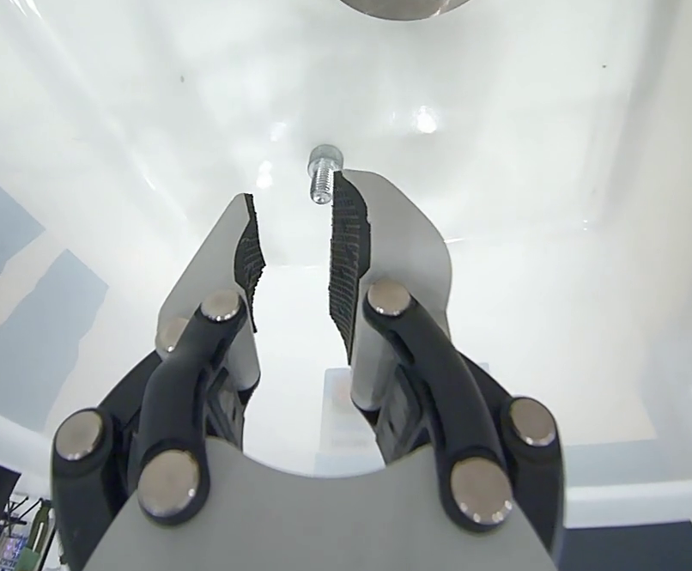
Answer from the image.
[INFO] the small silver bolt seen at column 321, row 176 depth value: 14cm.
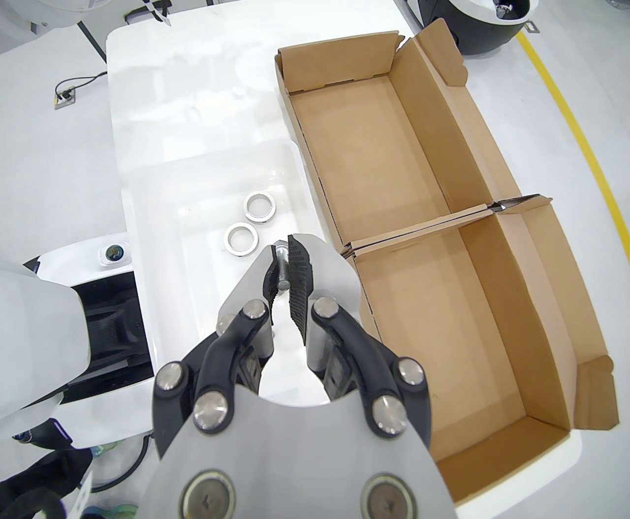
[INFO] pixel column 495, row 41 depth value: 113cm.
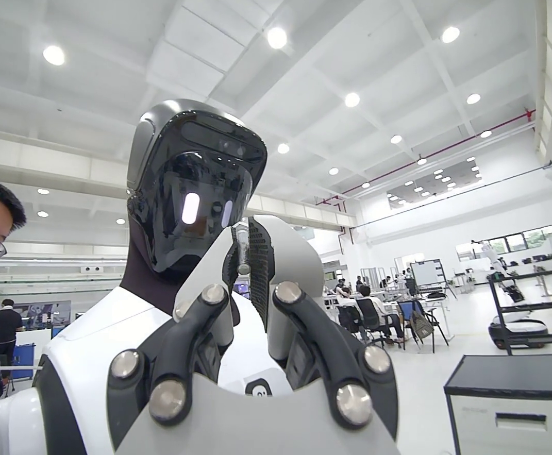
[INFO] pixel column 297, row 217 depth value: 686cm.
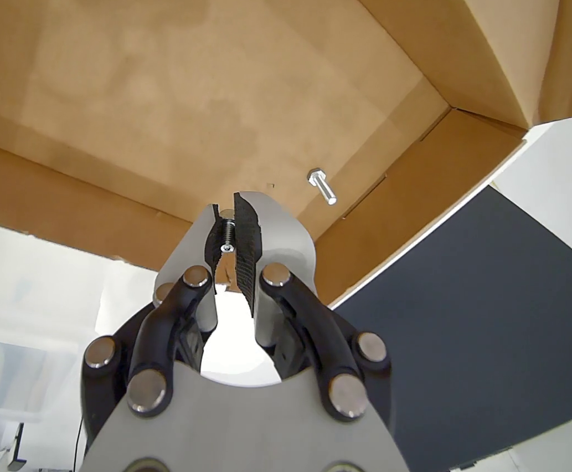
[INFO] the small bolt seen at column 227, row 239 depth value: 12cm.
